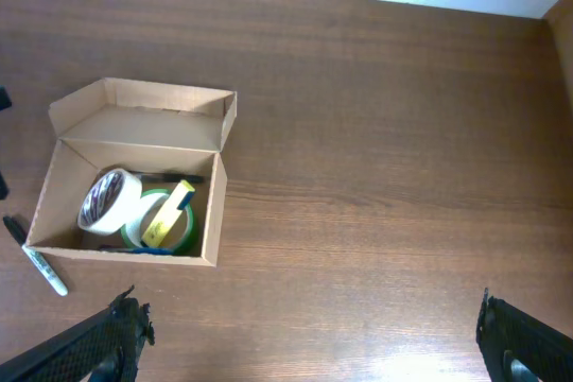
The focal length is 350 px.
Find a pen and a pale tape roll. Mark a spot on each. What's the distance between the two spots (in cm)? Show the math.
Pen: pixel (12, 224), depth ≈ 46.2 cm
Pale tape roll: pixel (113, 196), depth ≈ 44.0 cm
Gap in the image plane ≈ 15.6 cm
Depth gap = 46.2 - 44.0 = 2.2 cm
Total distance = √(gap in the image plane² + depth gap²) = √(15.6² + 2.2²) = 15.8 cm
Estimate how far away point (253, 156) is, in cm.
54.2
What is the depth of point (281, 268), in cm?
49.6
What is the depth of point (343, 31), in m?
0.643
